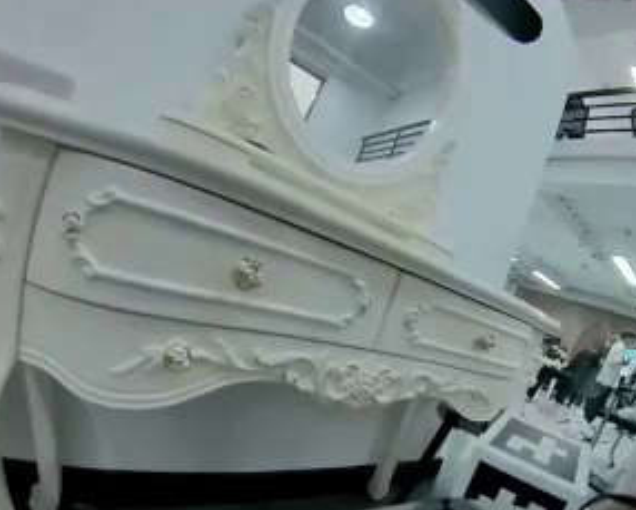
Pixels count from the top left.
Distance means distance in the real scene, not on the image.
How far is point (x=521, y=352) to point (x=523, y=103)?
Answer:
976 millimeters.
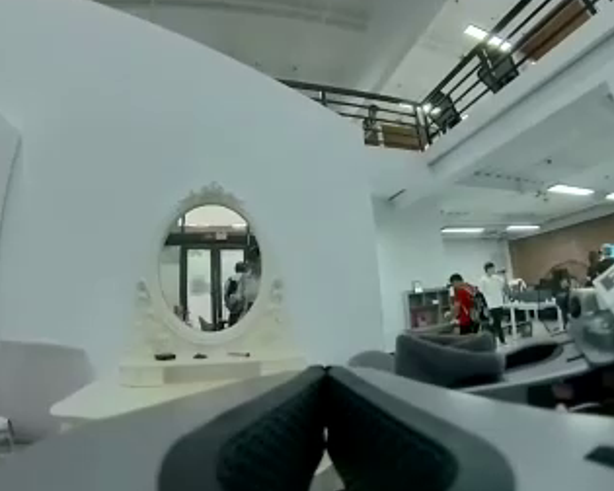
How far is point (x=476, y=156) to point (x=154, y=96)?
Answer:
3058 millimeters.
